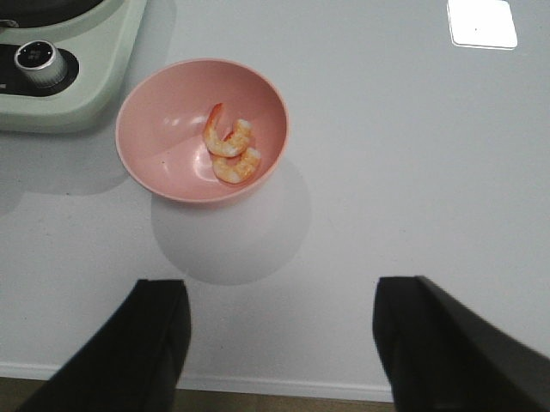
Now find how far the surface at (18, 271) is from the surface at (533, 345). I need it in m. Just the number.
0.402
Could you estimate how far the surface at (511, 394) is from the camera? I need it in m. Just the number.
0.068
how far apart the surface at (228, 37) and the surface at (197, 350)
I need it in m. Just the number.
0.314
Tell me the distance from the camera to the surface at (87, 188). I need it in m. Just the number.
0.372
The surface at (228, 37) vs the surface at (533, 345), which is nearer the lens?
surface at (533, 345)
